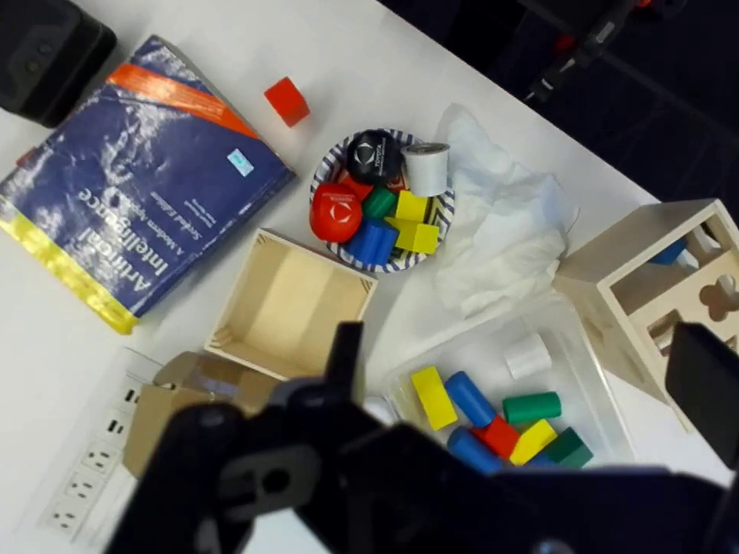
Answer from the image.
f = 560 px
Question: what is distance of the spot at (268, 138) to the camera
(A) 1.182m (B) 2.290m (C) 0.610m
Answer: C

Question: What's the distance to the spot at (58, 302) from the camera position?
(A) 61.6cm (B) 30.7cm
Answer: A

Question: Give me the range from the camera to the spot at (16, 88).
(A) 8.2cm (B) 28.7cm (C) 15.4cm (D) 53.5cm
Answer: D

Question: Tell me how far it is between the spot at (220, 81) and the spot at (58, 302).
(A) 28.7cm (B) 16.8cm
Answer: A

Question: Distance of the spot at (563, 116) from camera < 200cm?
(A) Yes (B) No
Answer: A

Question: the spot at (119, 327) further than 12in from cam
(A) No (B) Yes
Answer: B

